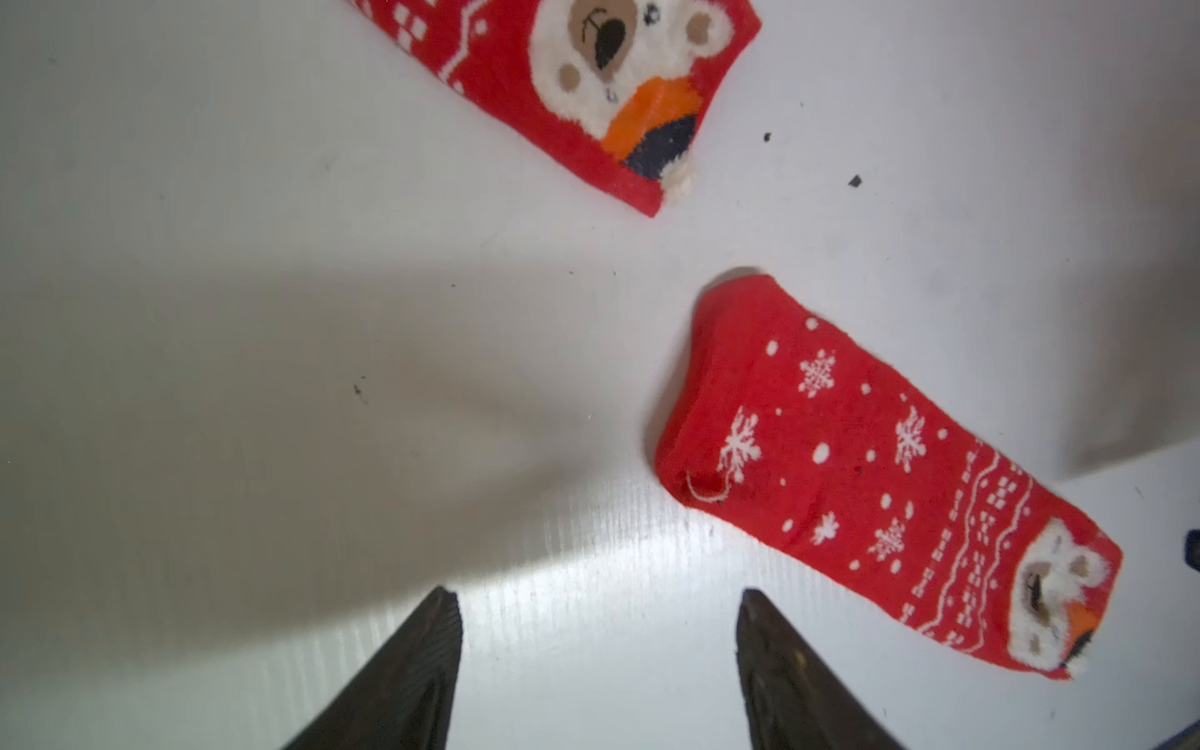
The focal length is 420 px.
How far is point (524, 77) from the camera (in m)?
0.118
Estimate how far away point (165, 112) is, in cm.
10.2
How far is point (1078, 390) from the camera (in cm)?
20.3
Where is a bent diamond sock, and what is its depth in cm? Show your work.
Pixel: (806, 444)
Edges: (823, 573), (943, 412)
Apparent size = √((943 − 823)² + (573 − 412)²) = 201 px
Actual size ≈ 8.1 cm
Depth = focal length × actual size / apparent size = 420 × 8.1 / 201 = 16.9 cm
